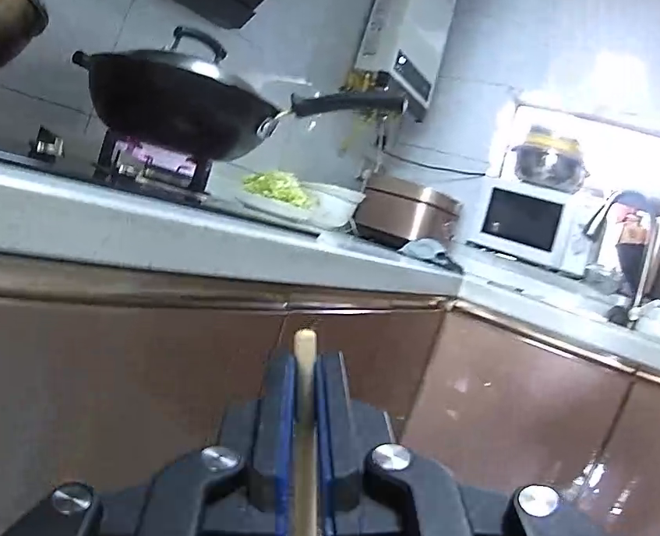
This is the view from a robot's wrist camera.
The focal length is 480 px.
Query: Give me the range from the camera to the spot at (499,51).
Result: It's about 1.583 m away.
Query: Give me the range from the camera to the spot at (123,317).
Result: It's about 0.358 m away.
Query: Give me the range from the camera to the spot at (635,359).
Result: It's about 0.830 m away.
